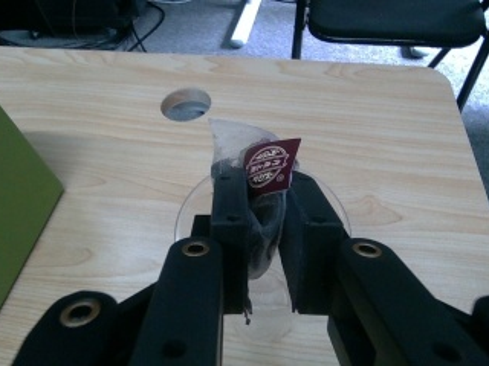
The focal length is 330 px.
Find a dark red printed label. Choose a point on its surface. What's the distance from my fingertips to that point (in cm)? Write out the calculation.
Where the fingertips would meet: pixel (254, 208), depth: about 11.2 cm
Dark red printed label: pixel (268, 163), depth: about 9.6 cm
Ahead = object depth - fingertip depth = 9.6 - 11.2 = -1.6 cm
Right of the fingertips: about 0.3 cm
Down from the fingertips: about -1.4 cm
Distance = sqrt(ahead^2 + right^2 + down^2) = sqrt((-1.6)^2 + 0.3^2 + (-1.4)^2) = 2.1 cm
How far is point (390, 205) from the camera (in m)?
0.242
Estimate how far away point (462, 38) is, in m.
0.697
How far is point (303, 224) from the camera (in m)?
0.078
